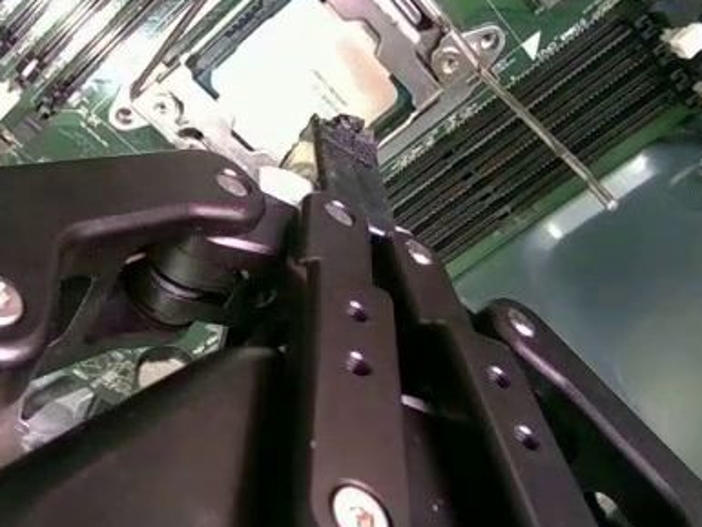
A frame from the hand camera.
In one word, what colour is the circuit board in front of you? Green
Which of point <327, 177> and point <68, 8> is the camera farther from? It's point <68, 8>.
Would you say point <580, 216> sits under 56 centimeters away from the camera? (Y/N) Y
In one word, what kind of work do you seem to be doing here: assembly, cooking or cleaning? Assembly
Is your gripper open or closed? Your gripper looks closed, or nearly so.
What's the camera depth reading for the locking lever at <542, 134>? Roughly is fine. Approximately 23 centimeters.
